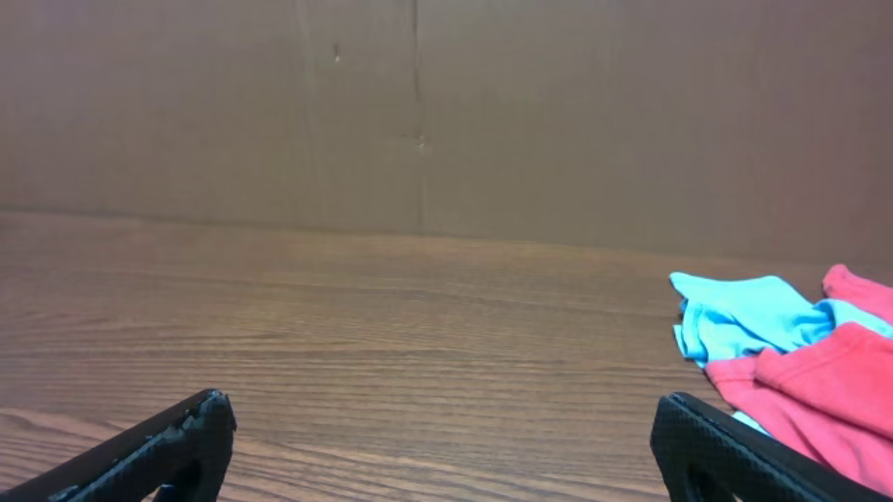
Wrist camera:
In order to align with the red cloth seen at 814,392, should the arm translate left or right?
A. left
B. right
B

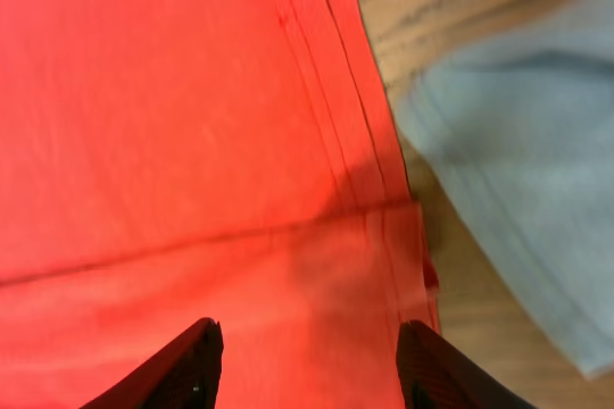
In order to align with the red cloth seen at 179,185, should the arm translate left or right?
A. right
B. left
B

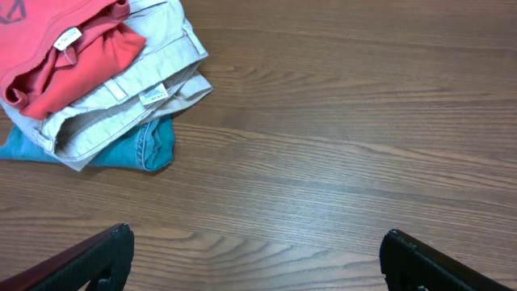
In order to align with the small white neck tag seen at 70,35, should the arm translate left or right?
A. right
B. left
B

